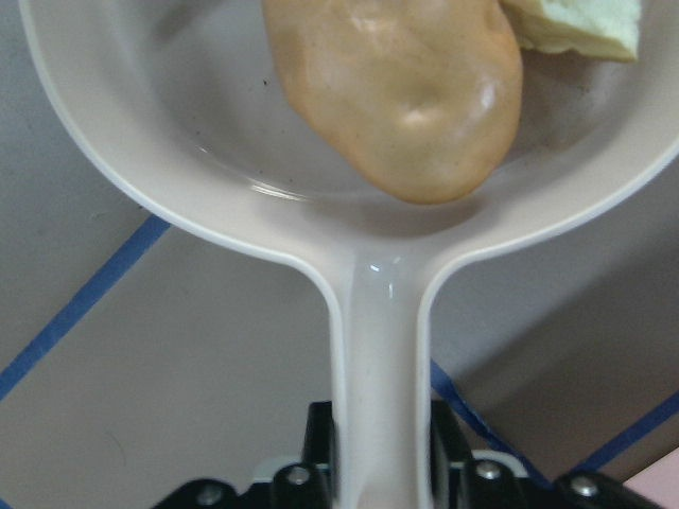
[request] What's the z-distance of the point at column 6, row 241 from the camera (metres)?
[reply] 0.248 m, roughly.
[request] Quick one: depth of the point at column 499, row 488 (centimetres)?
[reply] I'd estimate 10.7 cm.
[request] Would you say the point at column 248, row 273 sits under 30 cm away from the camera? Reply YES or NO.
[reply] YES.
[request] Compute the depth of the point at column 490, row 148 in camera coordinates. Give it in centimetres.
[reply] 16.1 cm, roughly.
